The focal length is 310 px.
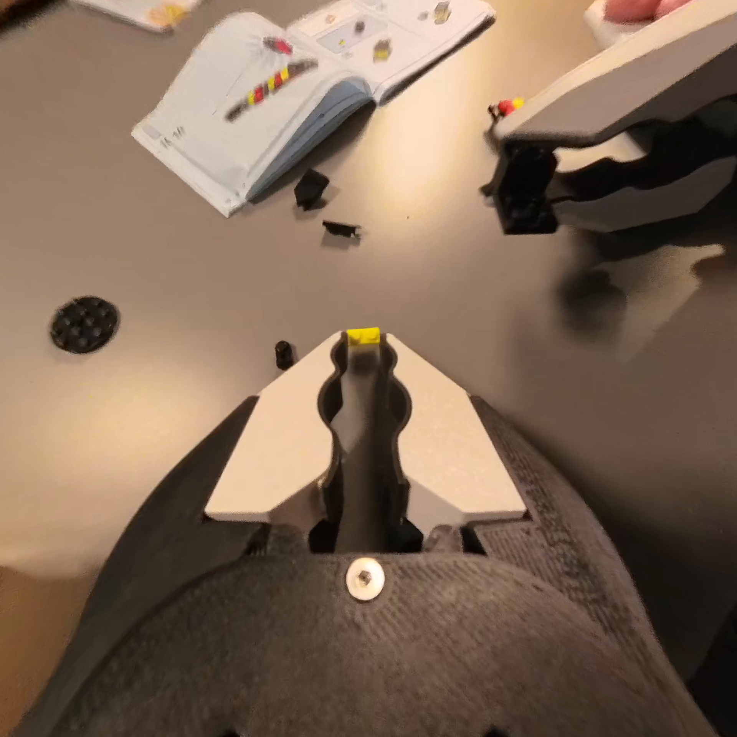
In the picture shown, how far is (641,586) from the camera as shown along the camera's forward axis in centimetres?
12.6

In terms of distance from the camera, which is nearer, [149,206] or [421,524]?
[421,524]

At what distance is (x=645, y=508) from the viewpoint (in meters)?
0.14

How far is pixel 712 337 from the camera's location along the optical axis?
0.522 ft

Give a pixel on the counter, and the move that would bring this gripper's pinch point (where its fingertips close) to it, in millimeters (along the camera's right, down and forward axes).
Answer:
(207,255), offset (-93, -50, 27)

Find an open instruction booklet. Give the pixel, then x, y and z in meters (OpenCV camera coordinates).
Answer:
(279, 91), at (-0.054, -0.166, 0.186)

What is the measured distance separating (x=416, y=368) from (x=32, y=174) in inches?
10.99

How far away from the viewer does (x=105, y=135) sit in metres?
0.21

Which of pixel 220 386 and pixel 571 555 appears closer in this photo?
pixel 571 555

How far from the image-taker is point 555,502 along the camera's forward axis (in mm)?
66

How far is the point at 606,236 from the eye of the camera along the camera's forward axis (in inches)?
7.06

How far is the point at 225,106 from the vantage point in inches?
7.63

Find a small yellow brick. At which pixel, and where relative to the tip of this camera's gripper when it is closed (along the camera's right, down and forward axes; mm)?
[362, 336], offset (-3, -1, 0)

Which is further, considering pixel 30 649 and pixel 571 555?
pixel 30 649

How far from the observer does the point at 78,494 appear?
140mm

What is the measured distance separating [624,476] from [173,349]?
0.23 metres

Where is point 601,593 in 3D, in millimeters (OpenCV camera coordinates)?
(39, 38, 52)

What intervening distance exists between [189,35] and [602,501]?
1.351 feet

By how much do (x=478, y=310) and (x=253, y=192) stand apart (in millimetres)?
150

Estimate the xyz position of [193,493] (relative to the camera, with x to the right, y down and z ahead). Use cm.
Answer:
(-3.8, 2.7, 6.7)
